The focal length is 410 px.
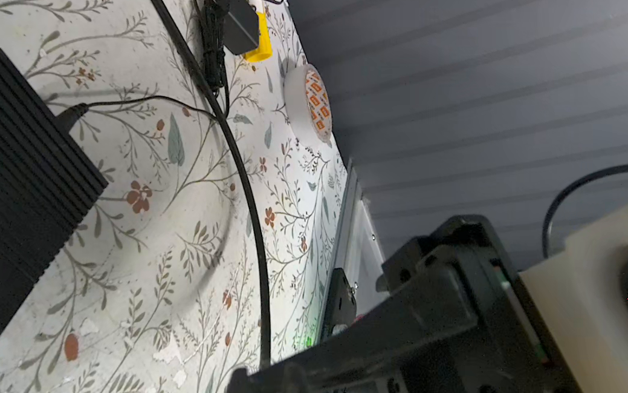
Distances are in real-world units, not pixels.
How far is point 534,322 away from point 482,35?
0.47m

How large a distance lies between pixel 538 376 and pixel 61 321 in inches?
7.15

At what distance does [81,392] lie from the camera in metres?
0.18

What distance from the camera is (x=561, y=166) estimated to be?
0.63m

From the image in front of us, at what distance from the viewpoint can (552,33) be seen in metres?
0.52

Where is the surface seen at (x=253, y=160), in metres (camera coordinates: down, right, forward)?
(-0.032, -0.057, 0.364)

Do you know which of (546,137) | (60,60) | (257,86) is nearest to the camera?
(60,60)

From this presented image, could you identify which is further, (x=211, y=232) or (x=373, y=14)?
(x=373, y=14)

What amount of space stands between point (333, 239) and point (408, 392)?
0.37m

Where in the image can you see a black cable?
(250, 204)

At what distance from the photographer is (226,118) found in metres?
0.31

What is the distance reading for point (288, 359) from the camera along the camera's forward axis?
12.8 centimetres

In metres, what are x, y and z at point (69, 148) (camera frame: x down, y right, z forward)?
(-0.018, -0.101, 0.155)

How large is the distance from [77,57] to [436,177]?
0.58 metres

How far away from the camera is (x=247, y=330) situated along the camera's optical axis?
0.32m

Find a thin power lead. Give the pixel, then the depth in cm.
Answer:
[123,102], 22.2 cm

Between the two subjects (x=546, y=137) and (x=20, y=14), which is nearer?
(x=20, y=14)

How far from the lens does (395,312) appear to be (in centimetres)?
13.8

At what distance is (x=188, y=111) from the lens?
11.01 inches
